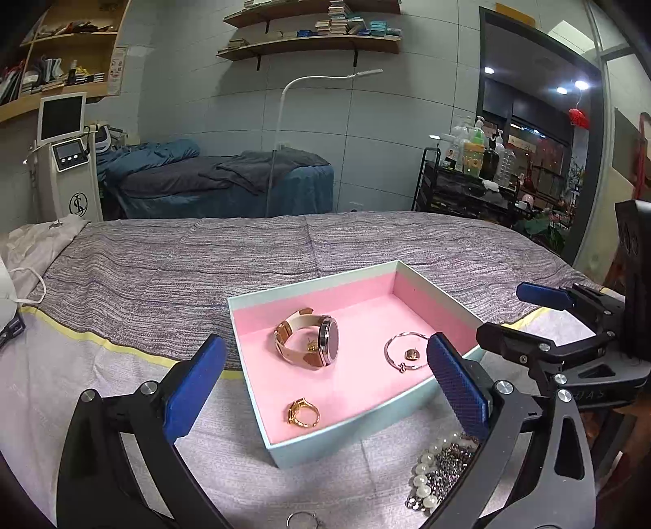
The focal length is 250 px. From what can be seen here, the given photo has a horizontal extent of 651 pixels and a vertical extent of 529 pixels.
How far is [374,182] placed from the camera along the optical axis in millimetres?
1422

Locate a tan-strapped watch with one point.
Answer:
[313,340]

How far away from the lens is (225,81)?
140.1 cm

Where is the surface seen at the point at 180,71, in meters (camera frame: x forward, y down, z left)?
(1.452, -1.711, 1.284)

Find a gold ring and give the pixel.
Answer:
(303, 413)

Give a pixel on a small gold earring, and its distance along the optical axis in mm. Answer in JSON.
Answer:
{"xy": [411, 355], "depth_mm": 217}

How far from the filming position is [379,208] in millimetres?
1474

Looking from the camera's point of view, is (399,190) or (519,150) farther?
(519,150)

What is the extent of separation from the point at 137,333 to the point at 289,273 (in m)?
0.21

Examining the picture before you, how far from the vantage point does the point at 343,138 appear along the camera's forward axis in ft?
4.46

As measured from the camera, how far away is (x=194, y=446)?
0.397 feet

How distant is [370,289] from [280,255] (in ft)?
0.54

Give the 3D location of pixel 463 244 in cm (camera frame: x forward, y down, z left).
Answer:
(43.6, -3.6, -27.2)

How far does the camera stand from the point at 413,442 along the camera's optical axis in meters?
0.14

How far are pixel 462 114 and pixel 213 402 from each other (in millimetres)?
1551

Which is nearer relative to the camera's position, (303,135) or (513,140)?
(303,135)

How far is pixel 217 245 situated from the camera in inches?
15.54

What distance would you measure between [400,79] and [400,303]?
1.39m

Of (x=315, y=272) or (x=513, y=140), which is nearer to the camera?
(x=315, y=272)

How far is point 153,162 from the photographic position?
1228 millimetres

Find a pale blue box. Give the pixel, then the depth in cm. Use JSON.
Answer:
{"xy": [369, 419], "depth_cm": 12.8}
